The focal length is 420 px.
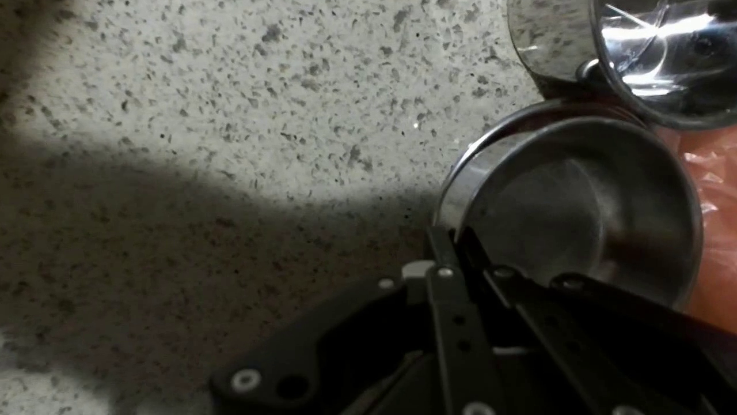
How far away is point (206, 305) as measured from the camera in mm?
238

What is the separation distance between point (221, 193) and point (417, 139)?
4.19 inches

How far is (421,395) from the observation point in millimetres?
83

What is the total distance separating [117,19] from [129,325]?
0.157 metres

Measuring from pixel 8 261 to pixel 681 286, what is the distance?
0.316 metres

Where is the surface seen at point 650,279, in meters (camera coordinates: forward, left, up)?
(0.192, -0.127, -0.032)

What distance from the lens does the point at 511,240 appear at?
206mm

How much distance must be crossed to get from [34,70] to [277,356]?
0.184m

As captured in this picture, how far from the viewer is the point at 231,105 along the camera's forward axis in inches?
8.04

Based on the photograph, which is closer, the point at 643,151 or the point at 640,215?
the point at 643,151

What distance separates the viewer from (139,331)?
237 millimetres

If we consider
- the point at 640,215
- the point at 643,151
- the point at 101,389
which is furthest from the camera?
the point at 101,389

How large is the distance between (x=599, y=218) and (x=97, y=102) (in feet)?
0.798

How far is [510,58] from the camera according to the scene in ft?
0.713

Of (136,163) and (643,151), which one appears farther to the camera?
(136,163)

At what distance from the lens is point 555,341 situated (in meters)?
0.090

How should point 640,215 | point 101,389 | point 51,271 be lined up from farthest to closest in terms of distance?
point 101,389, point 51,271, point 640,215

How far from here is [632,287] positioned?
0.197 m

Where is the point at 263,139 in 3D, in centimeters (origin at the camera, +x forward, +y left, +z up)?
(21.2, 5.4, 3.5)

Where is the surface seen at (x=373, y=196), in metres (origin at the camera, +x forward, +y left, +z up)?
(0.232, -0.001, 0.007)

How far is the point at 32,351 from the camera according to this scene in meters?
0.230

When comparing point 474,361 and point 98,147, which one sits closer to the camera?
point 474,361

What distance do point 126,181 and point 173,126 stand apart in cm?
3.7
